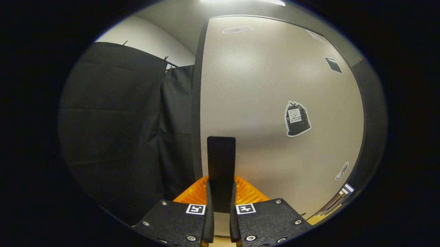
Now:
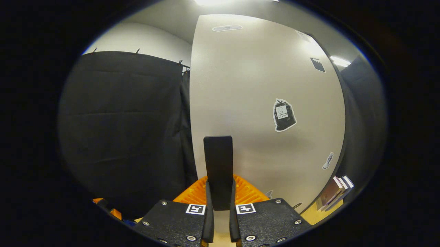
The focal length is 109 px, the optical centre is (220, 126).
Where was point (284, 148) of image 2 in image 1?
[287, 152]
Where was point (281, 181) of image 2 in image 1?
[282, 186]
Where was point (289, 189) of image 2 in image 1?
[289, 192]
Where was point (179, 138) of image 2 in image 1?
[158, 141]
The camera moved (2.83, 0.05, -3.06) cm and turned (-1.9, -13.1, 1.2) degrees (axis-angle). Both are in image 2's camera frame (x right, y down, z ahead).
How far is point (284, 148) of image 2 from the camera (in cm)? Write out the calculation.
In image 1: (287, 152)
Lens distortion: too large to triangulate
Depth by eye ~ 13.4 cm
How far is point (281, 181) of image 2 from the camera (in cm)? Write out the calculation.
In image 1: (282, 186)
Lens distortion: too large to triangulate
Depth by eye ~ 13.6 cm
